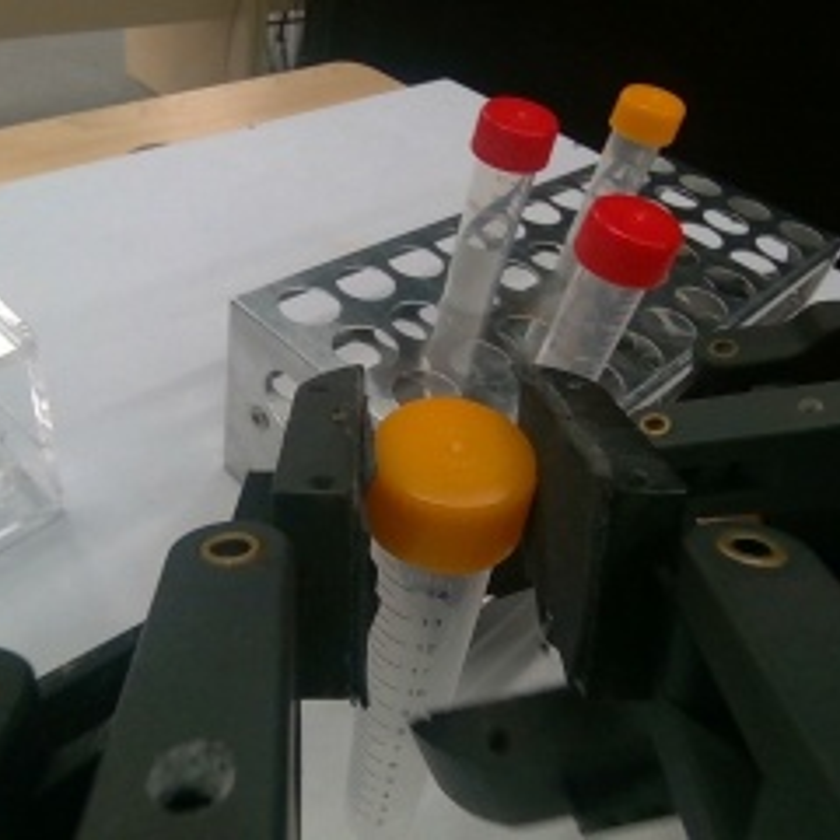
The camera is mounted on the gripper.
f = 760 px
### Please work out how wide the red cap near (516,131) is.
2.0 centimetres

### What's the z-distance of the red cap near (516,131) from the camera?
19.1 centimetres

